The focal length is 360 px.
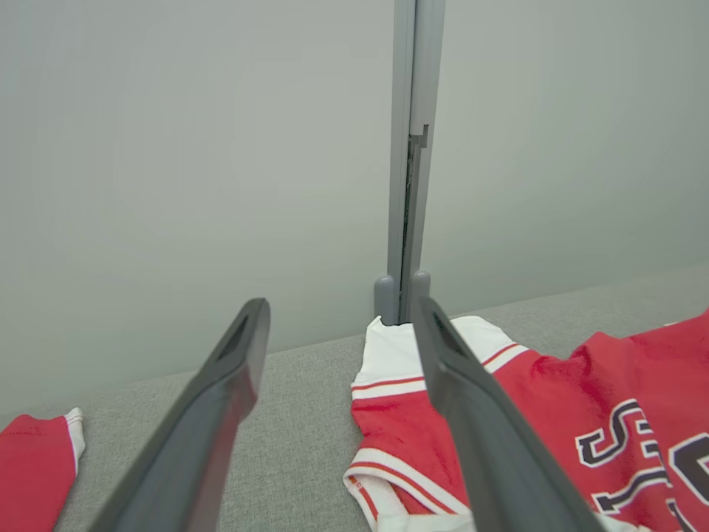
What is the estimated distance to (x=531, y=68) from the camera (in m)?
0.562

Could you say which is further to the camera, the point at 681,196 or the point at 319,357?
the point at 681,196

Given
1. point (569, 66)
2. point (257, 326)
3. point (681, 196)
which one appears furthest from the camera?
point (681, 196)

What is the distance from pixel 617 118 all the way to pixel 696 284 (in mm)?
358

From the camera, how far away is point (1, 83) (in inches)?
15.58

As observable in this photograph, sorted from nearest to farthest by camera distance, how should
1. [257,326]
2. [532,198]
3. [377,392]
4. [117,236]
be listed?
[257,326]
[377,392]
[117,236]
[532,198]

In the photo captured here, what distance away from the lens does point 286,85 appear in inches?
19.11

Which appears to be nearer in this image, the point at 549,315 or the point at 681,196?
the point at 549,315

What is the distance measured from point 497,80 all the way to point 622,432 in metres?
0.516

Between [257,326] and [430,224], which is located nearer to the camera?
[257,326]

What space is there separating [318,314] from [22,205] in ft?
1.522

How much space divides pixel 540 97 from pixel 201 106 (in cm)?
51.5

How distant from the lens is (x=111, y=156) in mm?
465

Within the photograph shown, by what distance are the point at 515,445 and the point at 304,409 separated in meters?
0.240

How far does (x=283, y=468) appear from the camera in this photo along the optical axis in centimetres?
23.2

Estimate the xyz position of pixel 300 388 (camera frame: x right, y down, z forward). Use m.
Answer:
(-0.045, 0.103, 0.300)

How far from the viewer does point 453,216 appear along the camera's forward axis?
0.654m

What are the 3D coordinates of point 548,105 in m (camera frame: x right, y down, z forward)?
(0.316, -0.262, 0.596)

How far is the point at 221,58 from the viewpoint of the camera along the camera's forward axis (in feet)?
1.482

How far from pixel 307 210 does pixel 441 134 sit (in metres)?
0.241

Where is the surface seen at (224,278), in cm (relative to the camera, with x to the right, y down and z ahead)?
(-21.3, 2.2, 59.1)

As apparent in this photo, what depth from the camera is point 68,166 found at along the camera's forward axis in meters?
0.455

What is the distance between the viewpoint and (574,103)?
0.606 metres
